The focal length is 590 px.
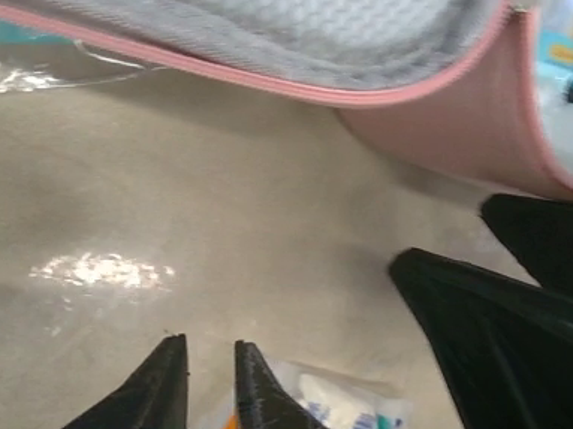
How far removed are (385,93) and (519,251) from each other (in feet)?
0.404

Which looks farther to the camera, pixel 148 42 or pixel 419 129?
pixel 419 129

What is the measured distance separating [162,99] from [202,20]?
59 millimetres

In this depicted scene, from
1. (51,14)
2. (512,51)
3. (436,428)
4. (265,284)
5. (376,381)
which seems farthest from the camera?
(436,428)

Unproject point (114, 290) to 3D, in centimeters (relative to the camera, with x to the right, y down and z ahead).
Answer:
(-5.8, 2.6, 19.0)

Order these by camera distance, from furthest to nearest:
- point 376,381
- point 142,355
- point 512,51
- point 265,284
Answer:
point 376,381, point 265,284, point 142,355, point 512,51

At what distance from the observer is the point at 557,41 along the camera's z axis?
0.792 feet

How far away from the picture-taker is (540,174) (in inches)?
7.46

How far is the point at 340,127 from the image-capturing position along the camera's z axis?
0.234m

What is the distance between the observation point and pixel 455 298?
0.609ft

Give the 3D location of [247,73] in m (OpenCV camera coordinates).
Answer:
(-0.009, -0.032, 0.137)

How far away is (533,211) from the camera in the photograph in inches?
9.02

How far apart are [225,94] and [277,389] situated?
0.122 metres

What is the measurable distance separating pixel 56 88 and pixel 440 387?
0.253 meters

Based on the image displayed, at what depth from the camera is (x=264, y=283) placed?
0.229m

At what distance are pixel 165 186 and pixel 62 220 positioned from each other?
36 mm

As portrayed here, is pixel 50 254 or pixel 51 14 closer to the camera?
pixel 51 14

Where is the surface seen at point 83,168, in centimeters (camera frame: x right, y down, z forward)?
(-6.2, -1.4, 17.6)

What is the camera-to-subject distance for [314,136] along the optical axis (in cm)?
22.7

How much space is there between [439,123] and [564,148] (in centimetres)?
14.9

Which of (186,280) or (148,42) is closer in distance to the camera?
(148,42)

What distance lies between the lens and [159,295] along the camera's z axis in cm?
20.1

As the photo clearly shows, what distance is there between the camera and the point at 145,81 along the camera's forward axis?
18.2cm
